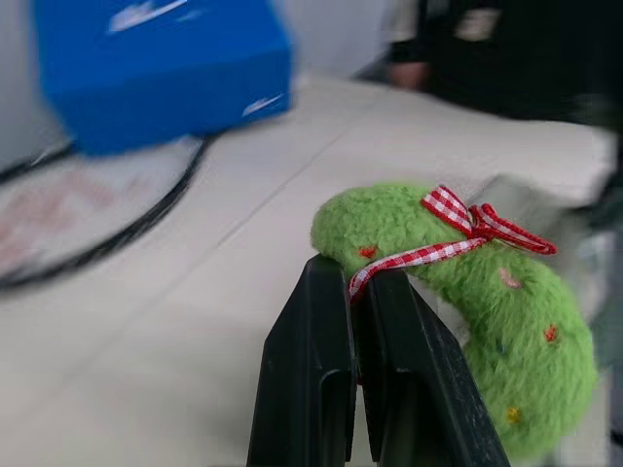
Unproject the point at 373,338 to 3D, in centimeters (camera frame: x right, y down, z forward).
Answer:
(1.1, 1.8, 6.9)

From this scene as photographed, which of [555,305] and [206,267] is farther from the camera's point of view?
[206,267]

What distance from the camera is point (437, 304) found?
0.10m

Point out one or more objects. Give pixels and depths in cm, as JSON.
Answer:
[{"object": "red gingham ribbon", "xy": [450, 207], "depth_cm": 10.0}]

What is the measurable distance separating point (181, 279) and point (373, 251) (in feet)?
1.08

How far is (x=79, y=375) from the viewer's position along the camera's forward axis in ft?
1.01

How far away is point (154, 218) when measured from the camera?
0.43 metres

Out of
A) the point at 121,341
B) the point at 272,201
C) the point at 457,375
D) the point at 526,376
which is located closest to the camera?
the point at 457,375

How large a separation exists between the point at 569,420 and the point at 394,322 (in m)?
0.05

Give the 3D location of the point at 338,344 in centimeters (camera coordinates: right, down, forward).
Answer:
(0.4, 1.8, 6.2)

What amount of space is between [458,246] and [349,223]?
2.8 centimetres

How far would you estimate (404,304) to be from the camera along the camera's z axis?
71mm

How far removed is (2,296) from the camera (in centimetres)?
36.8

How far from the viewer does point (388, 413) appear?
0.210 ft

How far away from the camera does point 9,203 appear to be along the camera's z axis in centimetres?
46.4

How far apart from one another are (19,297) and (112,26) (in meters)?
0.35

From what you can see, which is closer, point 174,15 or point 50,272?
point 50,272

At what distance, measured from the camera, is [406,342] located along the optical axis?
0.06 metres
